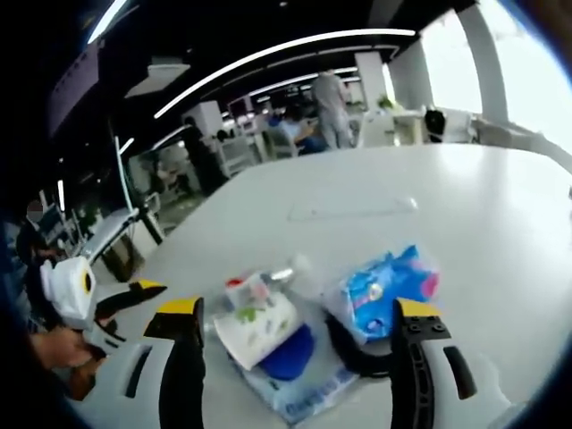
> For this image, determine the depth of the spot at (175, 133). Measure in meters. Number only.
4.08
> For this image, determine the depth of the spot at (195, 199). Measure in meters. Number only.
3.52
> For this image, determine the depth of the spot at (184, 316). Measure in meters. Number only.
0.07
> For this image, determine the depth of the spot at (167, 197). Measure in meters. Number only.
3.64
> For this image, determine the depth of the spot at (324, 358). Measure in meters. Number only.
0.16
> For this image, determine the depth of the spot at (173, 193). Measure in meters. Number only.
3.70
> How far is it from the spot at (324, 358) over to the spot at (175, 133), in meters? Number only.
5.71
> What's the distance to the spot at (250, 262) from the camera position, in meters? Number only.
0.35
